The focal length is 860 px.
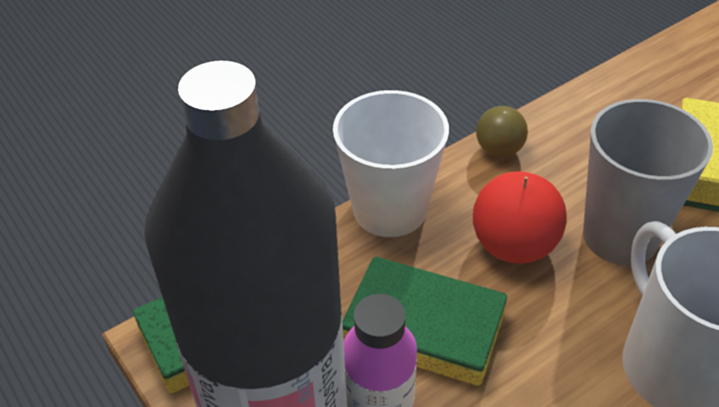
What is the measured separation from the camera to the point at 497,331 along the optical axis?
24.07 inches

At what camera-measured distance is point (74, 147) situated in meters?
1.837

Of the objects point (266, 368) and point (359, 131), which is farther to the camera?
point (359, 131)

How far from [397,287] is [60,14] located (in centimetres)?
181.5

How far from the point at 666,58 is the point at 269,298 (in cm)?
61.0

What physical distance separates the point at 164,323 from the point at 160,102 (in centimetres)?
139.6

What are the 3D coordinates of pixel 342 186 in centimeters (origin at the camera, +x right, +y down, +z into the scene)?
(-3.5, -3.4, 174.3)

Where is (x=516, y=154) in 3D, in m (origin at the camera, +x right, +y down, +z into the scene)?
(0.138, -0.043, 0.756)

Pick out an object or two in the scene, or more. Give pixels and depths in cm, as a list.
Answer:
- cup [390,142]: 70.4 cm
- sponge [438,316]: 60.9 cm

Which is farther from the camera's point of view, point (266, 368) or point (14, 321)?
point (14, 321)

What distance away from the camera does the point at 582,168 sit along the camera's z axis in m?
0.743

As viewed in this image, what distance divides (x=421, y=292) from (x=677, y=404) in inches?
7.39

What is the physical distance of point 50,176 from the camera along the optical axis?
1778 millimetres

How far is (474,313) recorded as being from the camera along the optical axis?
610mm

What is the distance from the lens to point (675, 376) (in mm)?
552

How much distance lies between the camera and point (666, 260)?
567 millimetres

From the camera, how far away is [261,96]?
76.45 inches

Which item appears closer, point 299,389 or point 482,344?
point 299,389
